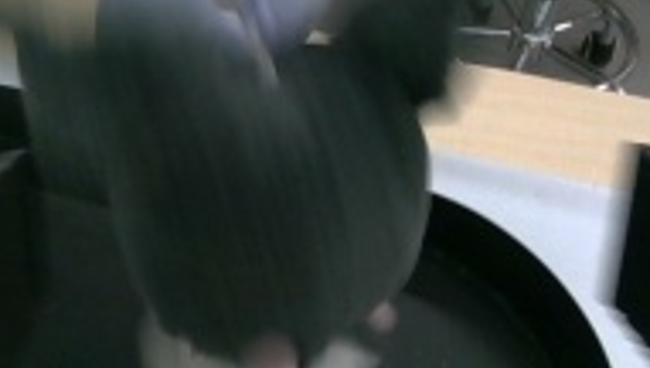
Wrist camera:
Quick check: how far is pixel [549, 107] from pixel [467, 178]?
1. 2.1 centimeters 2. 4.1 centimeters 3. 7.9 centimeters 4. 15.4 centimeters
3.
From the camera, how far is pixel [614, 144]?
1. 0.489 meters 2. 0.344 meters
2.
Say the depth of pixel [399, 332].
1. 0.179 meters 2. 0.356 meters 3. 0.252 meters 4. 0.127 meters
3.
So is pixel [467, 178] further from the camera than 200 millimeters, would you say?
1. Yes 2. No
1.
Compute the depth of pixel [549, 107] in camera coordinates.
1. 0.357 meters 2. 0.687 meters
1.
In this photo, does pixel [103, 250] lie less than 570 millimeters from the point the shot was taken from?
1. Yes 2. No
1.
